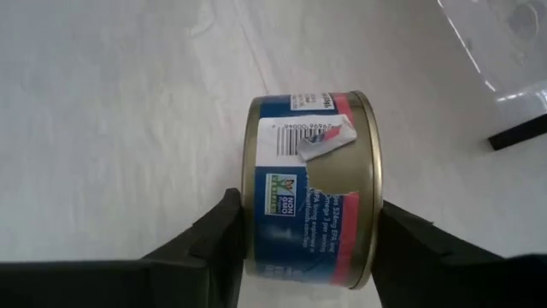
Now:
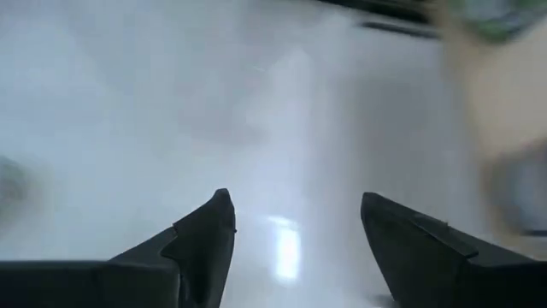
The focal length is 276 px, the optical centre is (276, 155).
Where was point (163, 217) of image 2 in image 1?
[111, 153]
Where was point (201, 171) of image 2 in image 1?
[143, 65]
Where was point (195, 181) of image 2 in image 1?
[140, 82]
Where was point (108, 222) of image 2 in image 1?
[17, 196]
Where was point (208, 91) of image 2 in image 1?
out of view
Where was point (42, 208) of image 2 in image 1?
out of view
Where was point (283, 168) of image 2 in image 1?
[267, 19]
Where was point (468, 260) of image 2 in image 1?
on the gripper
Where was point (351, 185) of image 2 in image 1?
[372, 12]
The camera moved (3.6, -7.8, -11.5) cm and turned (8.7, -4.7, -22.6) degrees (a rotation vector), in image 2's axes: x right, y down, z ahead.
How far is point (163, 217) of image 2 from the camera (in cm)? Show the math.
In image 1: (111, 153)
Lens distortion: small
Without the rotation = (111, 153) rotated by (-8.7, 4.7, 22.6) degrees = (145, 137)
Parallax in y = 137 − 217 = -80 px
Pixels from centre = 137 − 155 = -18 px
Depth = (focal length × move down − pixels from centre × move ahead) ÷ parallax = (276 × (-7.8) − (-18) × (-11.5)) ÷ (-80) = (-2152.8 − 207) ÷ (-80) = -2359.8 ÷ (-80) = 29.5 cm
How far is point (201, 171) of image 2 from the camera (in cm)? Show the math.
In image 1: (143, 65)
Lens distortion: small
Without the rotation = (143, 65) rotated by (-8.7, 4.7, 22.6) degrees = (208, 74)
Parallax in y = 74 − 171 = -97 px
Pixels from centre = 74 − 155 = -81 px
Depth = (focal length × move down − pixels from centre × move ahead) ÷ parallax = (276 × (-7.8) − (-81) × (-11.5)) ÷ (-97) = (-2152.8 − 931.5) ÷ (-97) = -3084.3 ÷ (-97) = 31.8 cm
